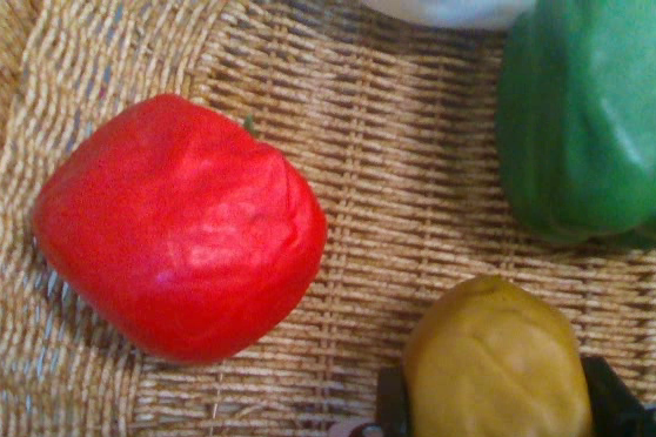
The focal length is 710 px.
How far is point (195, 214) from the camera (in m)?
0.182
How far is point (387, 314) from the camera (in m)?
0.241
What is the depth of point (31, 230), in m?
0.213
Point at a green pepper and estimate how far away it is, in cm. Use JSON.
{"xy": [621, 112], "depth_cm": 19.7}
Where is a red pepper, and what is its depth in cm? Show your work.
Pixel: (180, 229)
Edge pixels: (91, 135), (278, 322)
Size in pixels = sqrt((278 - 91)^2 + (322 - 135)^2) = 264 px
Real size: about 7.2 cm
Distance = focal length * real size / size in pixels = 710 * 7.2 / 264 = 19.4 cm
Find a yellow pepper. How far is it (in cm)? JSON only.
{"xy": [503, 395], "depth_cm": 15.8}
